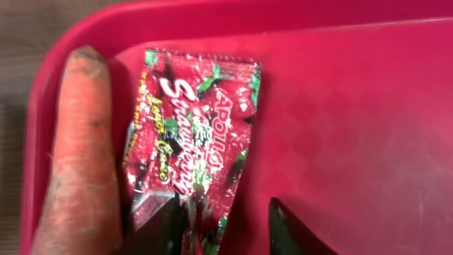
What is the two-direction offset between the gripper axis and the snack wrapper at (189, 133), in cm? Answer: left by 1.6 / up by 2.4
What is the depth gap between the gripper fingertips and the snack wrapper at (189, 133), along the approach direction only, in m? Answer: 0.022
